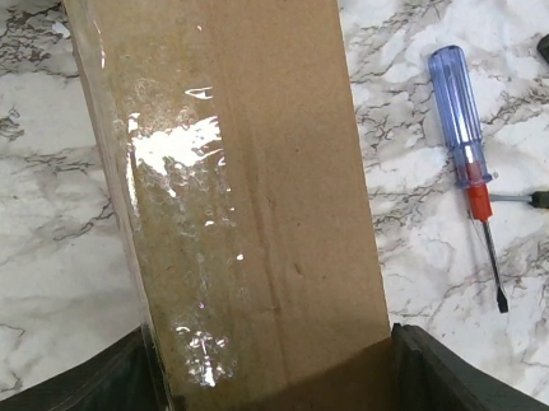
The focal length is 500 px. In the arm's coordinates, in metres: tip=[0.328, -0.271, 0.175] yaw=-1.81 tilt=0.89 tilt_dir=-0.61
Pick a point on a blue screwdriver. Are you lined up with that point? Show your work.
Blue screwdriver: pixel (447, 62)
Going straight down, the gripper lands at: (283, 336)
Offset right in the picture ≈ 0.173 m
Offset up in the picture ≈ 0.150 m
Picture right, in the arm's axes = (cos(yaw), sin(yaw)) = (cos(-1.81), sin(-1.81)) = (-0.237, -0.972)
Picture up, in the arm's axes = (-sin(yaw), cos(yaw)) = (0.972, -0.237)
Move = offset right · picture right + offset up · picture up = 0.173 · (-0.237, -0.972) + 0.150 · (0.972, -0.237) = (0.105, -0.204) m
New position = tip + move = (0.328, -0.271) + (0.105, -0.204) = (0.433, -0.475) m
Distance to move = √(0.105² + (-0.204)²) = 0.229 m
Lined up (within 0.02 m)? 0.229 ≥ 0.02, so no
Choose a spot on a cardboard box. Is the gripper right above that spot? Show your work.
Cardboard box: pixel (213, 60)
Going straight down, the gripper lands at: (283, 336)
Offset right in the picture ≈ -0.026 m
Offset up in the picture ≈ 0.070 m
Picture right, in the arm's axes = (cos(yaw), sin(yaw)) = (cos(-1.81), sin(-1.81)) = (-0.237, -0.972)
Picture up, in the arm's axes = (-sin(yaw), cos(yaw)) = (0.972, -0.237)
Move = offset right · picture right + offset up · picture up = -0.026 · (-0.237, -0.972) + 0.070 · (0.972, -0.237) = (0.074, 0.009) m
New position = tip + move = (0.328, -0.271) + (0.074, 0.009) = (0.402, -0.262) m
Distance to move = √(0.074² + 0.009²) = 0.075 m
Lined up (within 0.02 m)? 0.075 ≥ 0.02, so no
